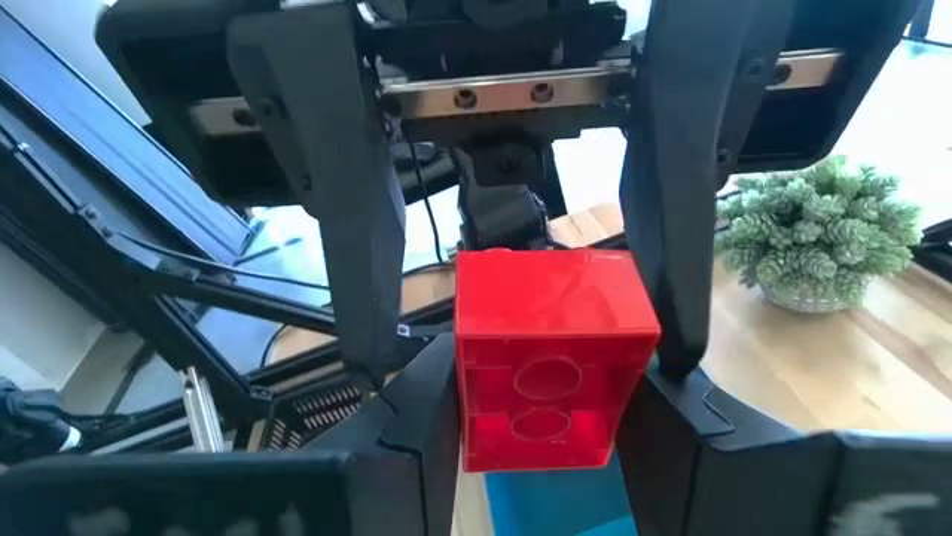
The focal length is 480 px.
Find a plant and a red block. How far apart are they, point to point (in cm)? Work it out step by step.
Plant: at (821, 233), depth ≈ 38.3 cm
Red block: at (557, 326), depth ≈ 7.8 cm
Gap across the image ≈ 26.1 cm
Depth gap = 38.3 - 7.8 = 30.5 cm
Distance = sqrt(gap across the image^2 + depth gap^2) = sqrt(26.1^2 + 30.5^2) = 40.1 cm
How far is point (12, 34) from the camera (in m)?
2.20
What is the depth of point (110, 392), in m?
2.56
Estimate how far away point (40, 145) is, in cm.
219.9
